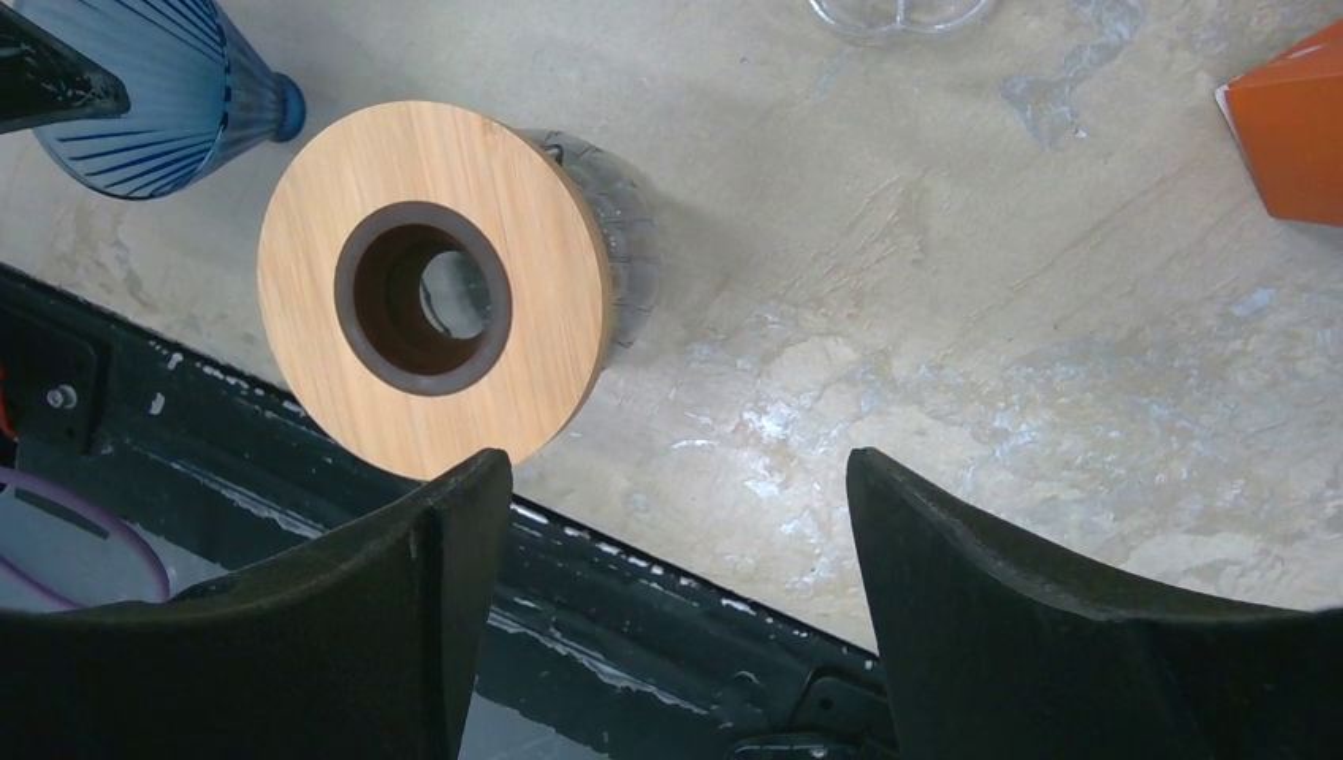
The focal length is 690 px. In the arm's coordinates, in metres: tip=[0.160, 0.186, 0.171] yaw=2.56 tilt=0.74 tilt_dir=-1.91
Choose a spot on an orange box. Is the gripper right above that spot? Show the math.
Orange box: pixel (1280, 103)
Spot straight below the gripper: (762, 360)
Gap right in the picture ≈ 0.173 m
Gap up in the picture ≈ 0.094 m
Picture right, in the arm's axes = (cos(yaw), sin(yaw)) = (cos(2.56), sin(2.56)) = (-0.836, 0.549)
Picture up, in the arm's axes = (-sin(yaw), cos(yaw)) = (-0.549, -0.836)
Move = gap right × picture right + gap up × picture up = 0.173 × (-0.836, 0.549) + 0.094 × (-0.549, -0.836) = (-0.196, 0.016) m
Target = tip + move = (0.160, 0.186) + (-0.196, 0.016) = (-0.036, 0.202) m
Distance to move = √((-0.196)² + 0.016²) = 0.197 m
Lined up (within 0.02 m)? 0.197 ≥ 0.02, so no
